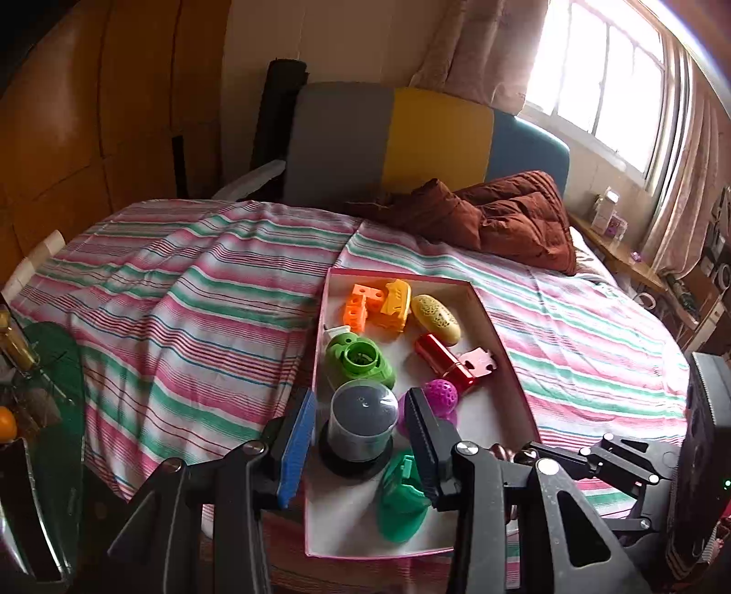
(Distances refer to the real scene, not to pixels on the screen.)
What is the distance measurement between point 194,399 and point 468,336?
11.79 inches

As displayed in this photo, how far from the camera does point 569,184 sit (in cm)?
102.6

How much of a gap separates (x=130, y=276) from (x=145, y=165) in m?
0.77

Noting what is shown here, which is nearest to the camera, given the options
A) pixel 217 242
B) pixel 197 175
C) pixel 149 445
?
pixel 149 445

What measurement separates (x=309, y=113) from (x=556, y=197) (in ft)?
2.97

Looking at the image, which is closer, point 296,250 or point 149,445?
point 149,445

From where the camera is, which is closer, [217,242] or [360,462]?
[360,462]

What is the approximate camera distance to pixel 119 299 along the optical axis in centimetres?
29.6

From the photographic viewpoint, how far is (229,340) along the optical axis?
277 mm

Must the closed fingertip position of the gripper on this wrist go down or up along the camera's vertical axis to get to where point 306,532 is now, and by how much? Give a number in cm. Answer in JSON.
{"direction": "down", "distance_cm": 9.2}

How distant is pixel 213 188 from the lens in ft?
3.97

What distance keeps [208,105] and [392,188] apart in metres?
1.01

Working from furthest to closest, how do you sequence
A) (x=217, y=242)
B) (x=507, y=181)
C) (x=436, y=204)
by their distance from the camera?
(x=507, y=181)
(x=436, y=204)
(x=217, y=242)

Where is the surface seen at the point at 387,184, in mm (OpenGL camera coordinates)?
(104, 497, -953)

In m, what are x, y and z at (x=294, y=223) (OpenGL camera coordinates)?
(-0.120, 0.178, -0.490)

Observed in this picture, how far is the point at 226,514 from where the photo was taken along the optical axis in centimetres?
4.9

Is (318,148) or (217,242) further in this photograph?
(318,148)

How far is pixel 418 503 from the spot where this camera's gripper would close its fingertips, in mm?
86

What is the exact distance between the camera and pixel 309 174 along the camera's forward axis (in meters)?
0.97

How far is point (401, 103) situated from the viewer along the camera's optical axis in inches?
31.27

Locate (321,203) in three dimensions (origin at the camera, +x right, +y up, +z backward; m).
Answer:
(-0.149, 0.456, -1.033)

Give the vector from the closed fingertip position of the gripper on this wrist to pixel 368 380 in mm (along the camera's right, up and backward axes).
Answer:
(6, -5, -48)

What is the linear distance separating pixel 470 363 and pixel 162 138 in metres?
1.26

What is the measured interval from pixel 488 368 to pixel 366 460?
164 millimetres

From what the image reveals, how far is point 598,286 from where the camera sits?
0.52 metres

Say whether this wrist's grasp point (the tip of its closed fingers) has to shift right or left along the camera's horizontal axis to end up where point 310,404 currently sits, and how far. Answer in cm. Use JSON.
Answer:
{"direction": "left", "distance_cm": 2.0}

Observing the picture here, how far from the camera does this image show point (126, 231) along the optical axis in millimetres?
446
